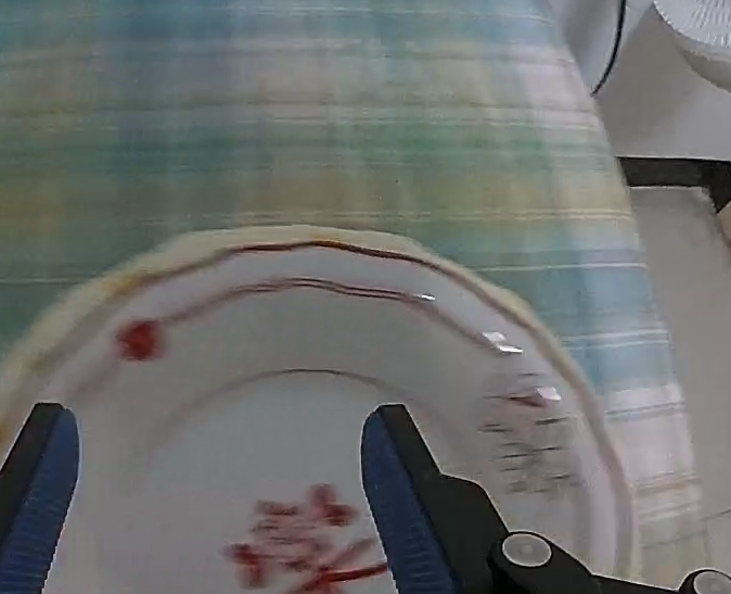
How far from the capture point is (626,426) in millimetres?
248

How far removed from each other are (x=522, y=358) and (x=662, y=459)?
101 mm

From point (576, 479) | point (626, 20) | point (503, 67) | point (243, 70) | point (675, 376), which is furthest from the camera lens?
point (626, 20)

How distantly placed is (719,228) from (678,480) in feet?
3.97

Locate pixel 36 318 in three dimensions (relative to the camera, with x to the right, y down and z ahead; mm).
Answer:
(-119, 9, 224)

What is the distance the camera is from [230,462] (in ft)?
0.63

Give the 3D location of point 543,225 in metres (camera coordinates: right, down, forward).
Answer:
(0.077, -0.029, 0.278)

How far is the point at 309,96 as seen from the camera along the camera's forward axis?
0.29 meters

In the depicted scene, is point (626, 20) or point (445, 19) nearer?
point (445, 19)

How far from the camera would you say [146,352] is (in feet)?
0.59

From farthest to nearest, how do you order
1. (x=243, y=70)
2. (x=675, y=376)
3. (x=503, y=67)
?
(x=503, y=67) → (x=243, y=70) → (x=675, y=376)

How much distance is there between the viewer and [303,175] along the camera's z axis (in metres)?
0.27

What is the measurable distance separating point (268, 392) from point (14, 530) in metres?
0.12

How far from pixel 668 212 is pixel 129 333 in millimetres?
1280

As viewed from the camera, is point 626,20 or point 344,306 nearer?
point 344,306

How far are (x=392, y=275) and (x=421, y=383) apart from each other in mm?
34

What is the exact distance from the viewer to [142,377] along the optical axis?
18.1 centimetres

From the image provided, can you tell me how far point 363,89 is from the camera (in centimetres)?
29.3

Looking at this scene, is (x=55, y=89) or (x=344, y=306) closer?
(x=344, y=306)

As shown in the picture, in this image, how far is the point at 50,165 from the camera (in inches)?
9.86

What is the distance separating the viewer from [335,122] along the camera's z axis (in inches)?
11.10

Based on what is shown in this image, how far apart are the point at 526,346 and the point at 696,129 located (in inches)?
43.40

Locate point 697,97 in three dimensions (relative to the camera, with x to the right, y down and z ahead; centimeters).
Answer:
(57.8, -31.5, 99.8)
